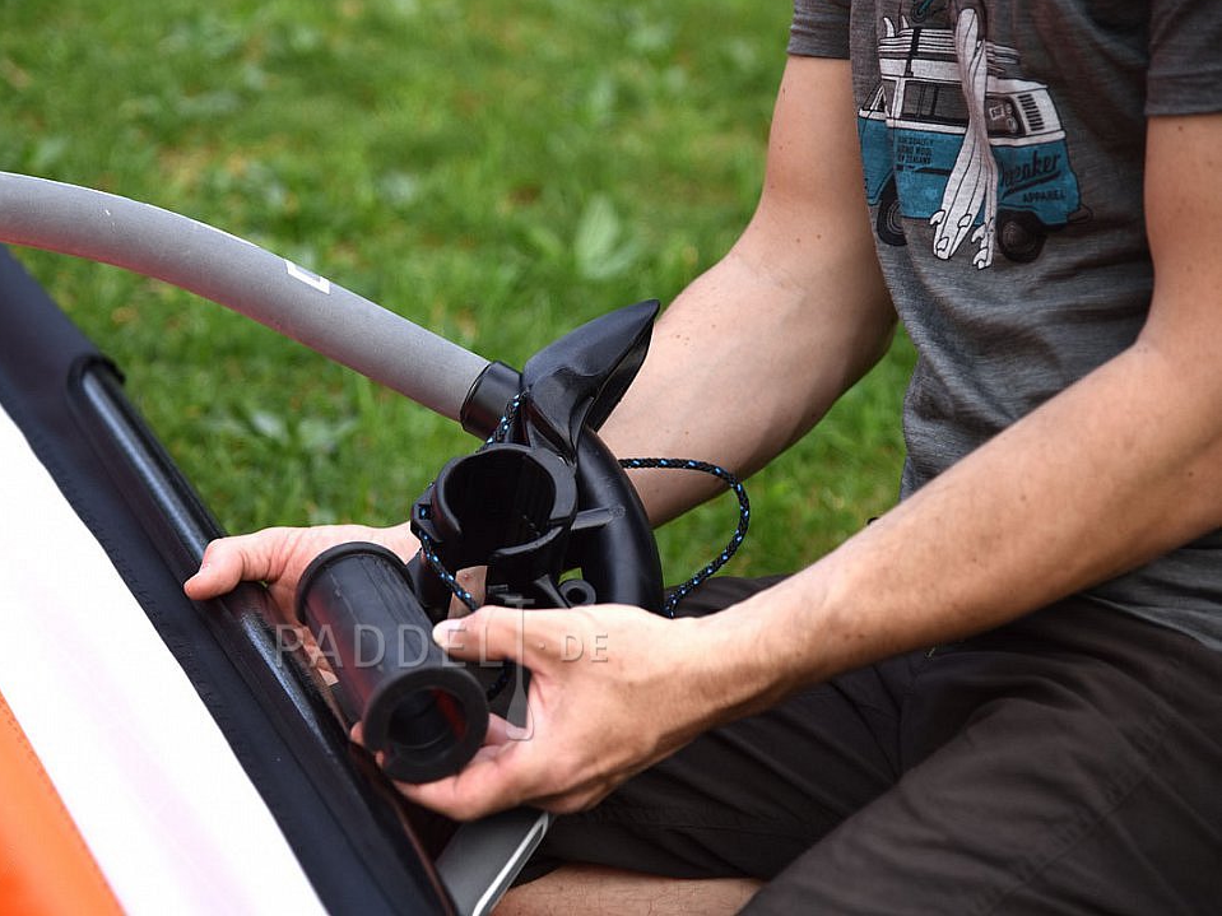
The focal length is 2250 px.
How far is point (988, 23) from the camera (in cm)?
107.8
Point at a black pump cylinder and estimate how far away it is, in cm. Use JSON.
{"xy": [391, 663], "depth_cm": 99.4}
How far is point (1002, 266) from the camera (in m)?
1.106
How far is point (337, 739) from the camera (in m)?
1.090
